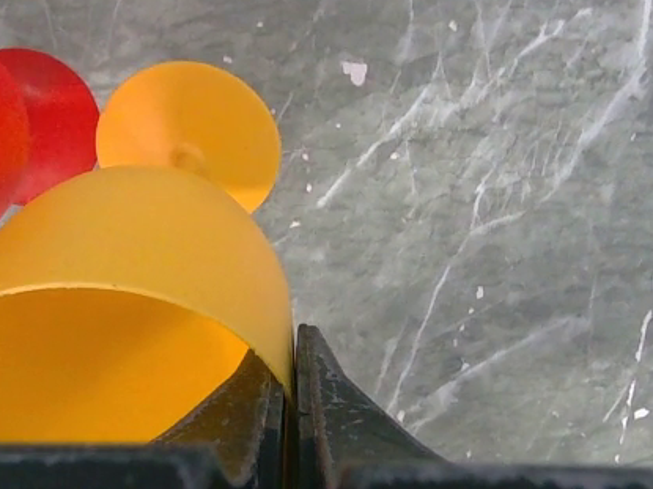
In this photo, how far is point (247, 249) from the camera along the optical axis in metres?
0.134

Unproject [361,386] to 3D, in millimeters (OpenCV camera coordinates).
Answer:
(19, 79, 343)

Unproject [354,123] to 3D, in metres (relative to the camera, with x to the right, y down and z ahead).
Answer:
(0.014, -0.061, 0.313)

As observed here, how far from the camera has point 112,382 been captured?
160 millimetres

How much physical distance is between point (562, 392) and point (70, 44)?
0.323 m

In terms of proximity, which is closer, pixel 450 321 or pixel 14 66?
pixel 14 66

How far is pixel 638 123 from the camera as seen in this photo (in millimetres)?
331

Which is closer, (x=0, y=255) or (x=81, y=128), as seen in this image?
(x=0, y=255)

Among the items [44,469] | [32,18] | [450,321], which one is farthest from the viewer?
[450,321]

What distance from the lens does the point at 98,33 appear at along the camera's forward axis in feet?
0.950

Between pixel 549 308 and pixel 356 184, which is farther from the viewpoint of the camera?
pixel 549 308

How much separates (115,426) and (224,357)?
33 millimetres

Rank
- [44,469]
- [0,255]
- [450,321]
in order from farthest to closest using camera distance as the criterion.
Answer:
[450,321] > [0,255] > [44,469]

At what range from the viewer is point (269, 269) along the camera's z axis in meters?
0.137

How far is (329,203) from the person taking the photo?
0.320m

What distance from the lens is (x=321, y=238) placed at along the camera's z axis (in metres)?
0.323

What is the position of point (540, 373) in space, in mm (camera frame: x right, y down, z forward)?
(122, 74, 354)

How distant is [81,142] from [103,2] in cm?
6.7

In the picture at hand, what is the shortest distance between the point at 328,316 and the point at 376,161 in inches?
3.40

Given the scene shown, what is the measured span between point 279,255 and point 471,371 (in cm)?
12.8

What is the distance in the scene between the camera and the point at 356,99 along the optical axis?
31.1 centimetres

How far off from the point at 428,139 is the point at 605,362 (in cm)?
16.7

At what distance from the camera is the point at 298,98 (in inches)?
12.09
